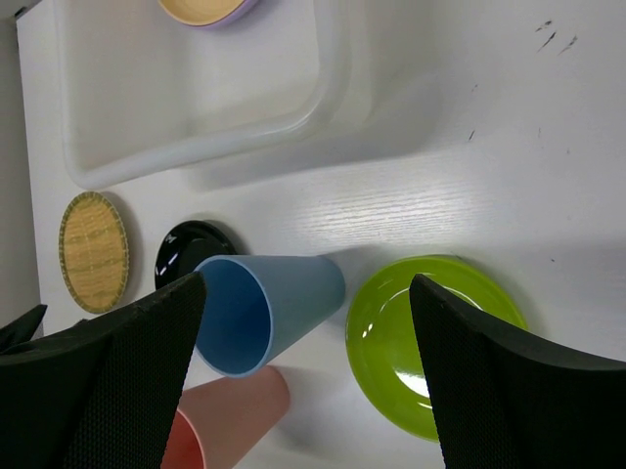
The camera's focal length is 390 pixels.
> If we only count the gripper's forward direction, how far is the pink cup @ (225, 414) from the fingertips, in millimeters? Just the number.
8
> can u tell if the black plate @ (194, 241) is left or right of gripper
left
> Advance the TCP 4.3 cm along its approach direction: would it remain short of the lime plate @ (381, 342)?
Yes
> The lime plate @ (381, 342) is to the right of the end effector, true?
Yes
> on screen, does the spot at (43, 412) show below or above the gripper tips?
Below
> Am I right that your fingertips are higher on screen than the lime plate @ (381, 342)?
Yes
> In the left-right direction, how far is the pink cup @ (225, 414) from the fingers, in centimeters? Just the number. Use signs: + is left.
+7.6
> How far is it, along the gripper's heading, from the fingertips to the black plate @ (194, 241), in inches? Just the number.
7.8
